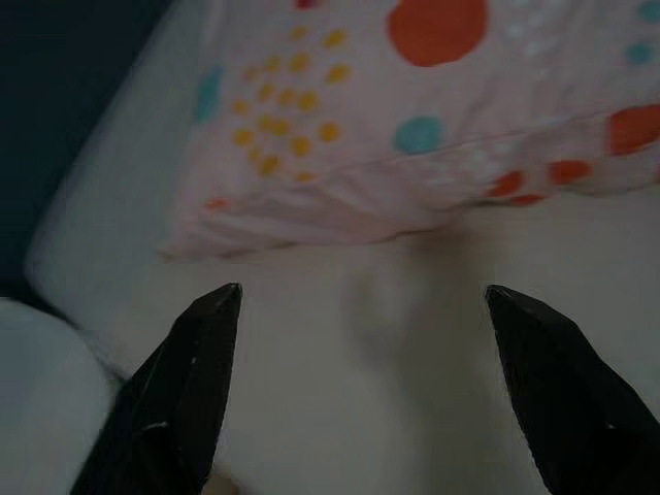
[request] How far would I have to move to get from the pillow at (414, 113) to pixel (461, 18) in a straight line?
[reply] 6.5 cm
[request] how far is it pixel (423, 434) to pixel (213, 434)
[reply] 24.1 cm
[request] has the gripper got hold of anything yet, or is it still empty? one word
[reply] empty
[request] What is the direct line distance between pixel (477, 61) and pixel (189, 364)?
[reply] 24.4 cm
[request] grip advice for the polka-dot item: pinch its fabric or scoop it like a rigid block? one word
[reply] pinch
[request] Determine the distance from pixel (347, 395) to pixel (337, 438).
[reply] 3.2 cm
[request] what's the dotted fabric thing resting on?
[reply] a pale, plain flat surface
